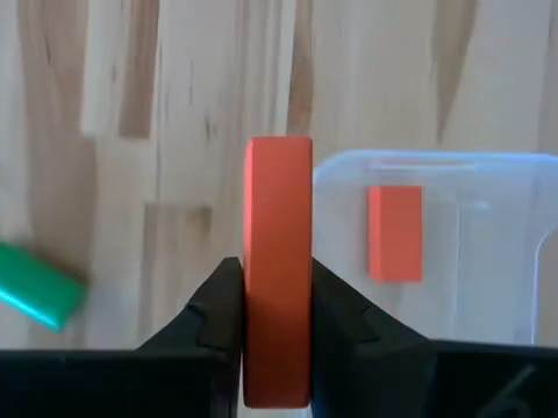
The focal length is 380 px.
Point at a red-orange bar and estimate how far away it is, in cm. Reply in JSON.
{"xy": [276, 221], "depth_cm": 8.2}
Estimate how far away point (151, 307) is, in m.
0.246
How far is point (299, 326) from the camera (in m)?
0.081
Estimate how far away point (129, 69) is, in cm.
23.8
